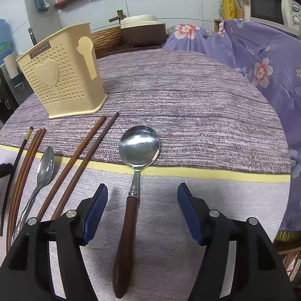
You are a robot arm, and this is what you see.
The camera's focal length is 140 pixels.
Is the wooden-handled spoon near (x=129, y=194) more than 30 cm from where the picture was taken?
nope
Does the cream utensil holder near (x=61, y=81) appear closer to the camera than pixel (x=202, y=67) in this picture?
yep
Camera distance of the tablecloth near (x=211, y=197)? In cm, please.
roughly 11.9 cm
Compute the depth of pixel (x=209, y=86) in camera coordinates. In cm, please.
roughly 24.4 cm
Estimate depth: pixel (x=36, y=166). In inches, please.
roughly 6.5 in
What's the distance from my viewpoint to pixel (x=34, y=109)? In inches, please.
roughly 11.7 in
